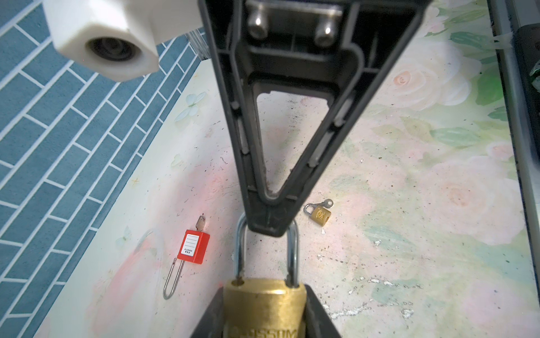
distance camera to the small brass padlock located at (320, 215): 26 centimetres.
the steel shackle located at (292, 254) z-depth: 9 centimetres.
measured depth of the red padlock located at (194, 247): 30 centimetres.
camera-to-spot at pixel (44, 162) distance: 40 centimetres.
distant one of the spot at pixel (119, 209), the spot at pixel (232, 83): The spot at pixel (119, 209).
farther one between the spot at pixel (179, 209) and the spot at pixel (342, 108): The spot at pixel (179, 209).
